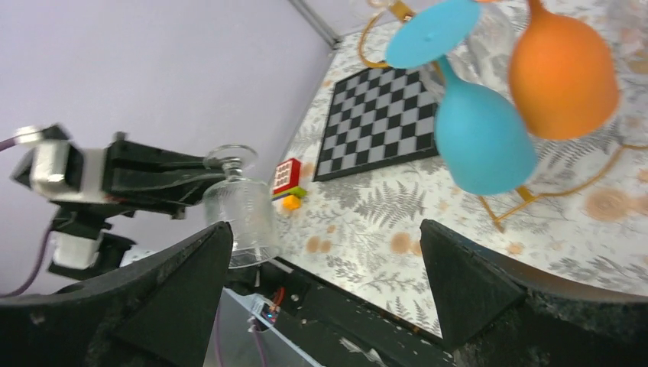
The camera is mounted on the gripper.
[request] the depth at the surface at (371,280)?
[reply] 58.5 centimeters.
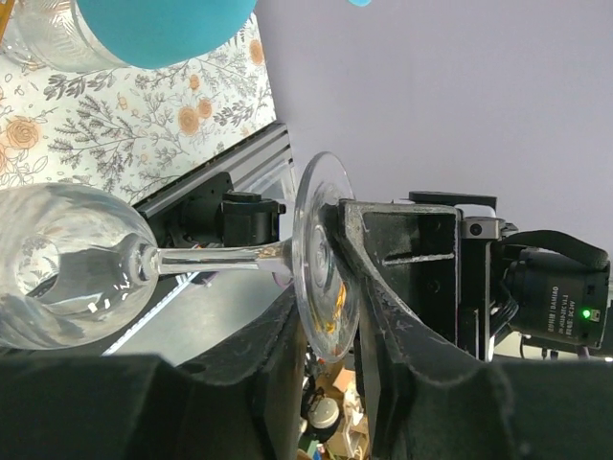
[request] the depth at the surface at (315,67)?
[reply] 75.2 centimeters.
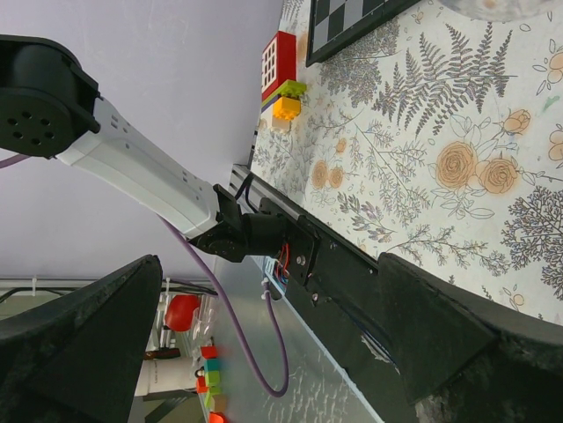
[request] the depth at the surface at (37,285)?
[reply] 73.9 centimeters.
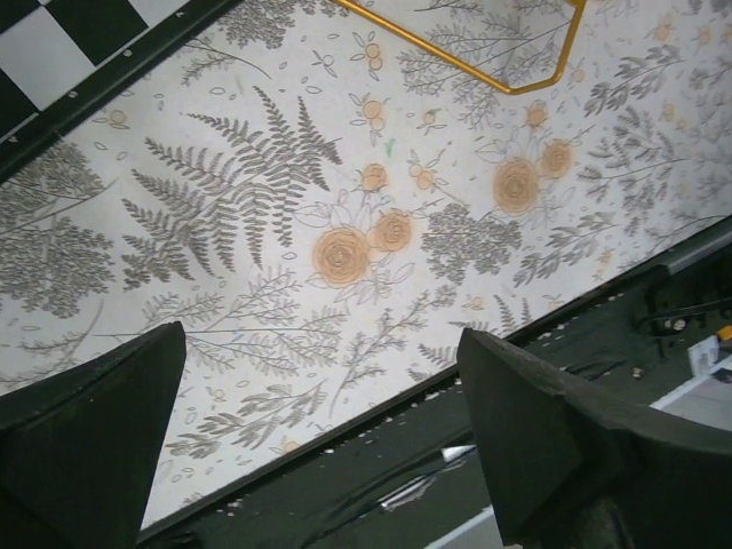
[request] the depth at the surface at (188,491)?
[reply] 31.5 centimeters.
